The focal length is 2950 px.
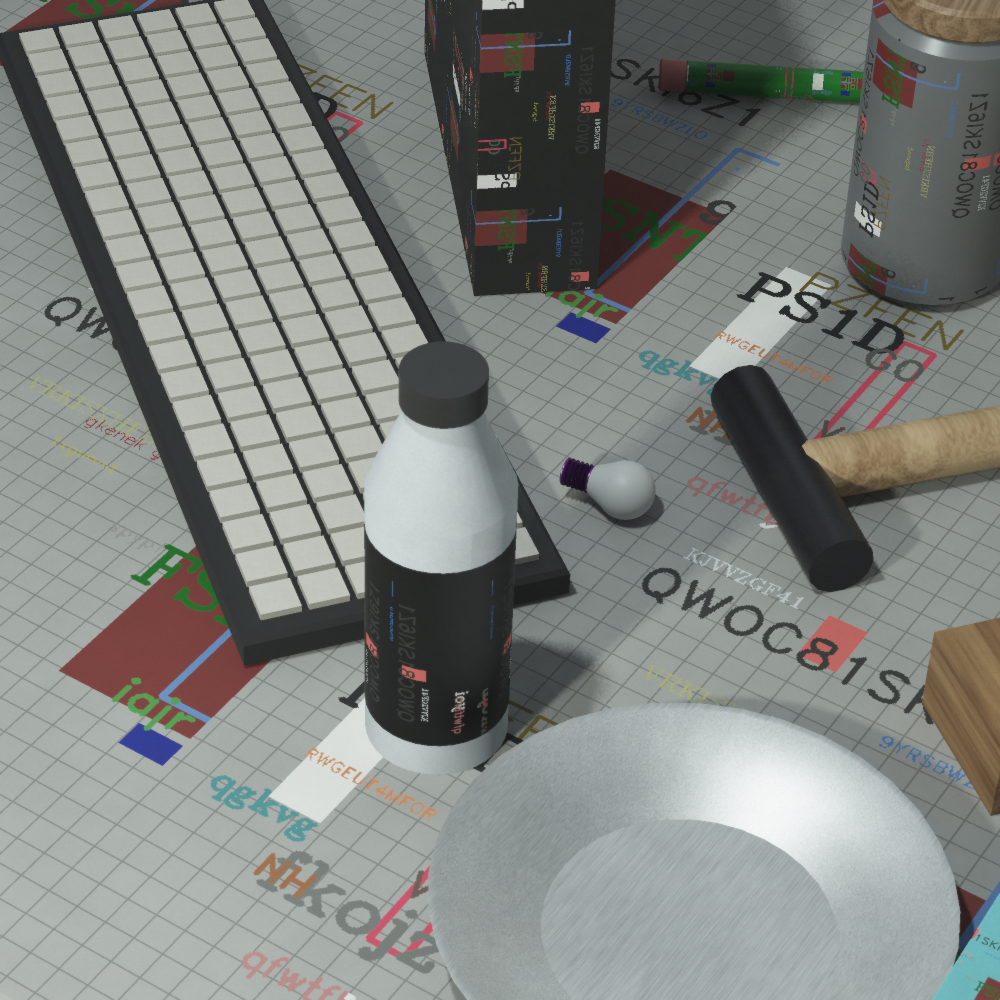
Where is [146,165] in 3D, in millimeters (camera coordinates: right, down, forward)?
(-158, -149, 1315)

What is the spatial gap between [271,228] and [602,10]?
187mm

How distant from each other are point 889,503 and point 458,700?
0.233 m

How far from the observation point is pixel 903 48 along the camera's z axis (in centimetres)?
120.0

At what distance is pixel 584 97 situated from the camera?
1.216m

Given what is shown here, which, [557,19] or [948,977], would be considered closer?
[948,977]

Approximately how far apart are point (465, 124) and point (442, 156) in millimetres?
91

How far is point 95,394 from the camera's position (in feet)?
4.010

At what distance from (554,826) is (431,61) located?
479 millimetres

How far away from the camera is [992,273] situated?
1.277 metres

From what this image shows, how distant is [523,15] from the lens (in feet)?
3.891

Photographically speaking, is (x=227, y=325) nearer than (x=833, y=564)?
No

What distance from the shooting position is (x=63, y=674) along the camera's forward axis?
110.0cm

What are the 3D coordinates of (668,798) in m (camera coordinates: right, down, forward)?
(0.060, 0.107, 1.053)

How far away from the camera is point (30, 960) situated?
3.276ft

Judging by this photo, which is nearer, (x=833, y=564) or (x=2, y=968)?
(x=2, y=968)

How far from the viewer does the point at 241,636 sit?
3.609 feet
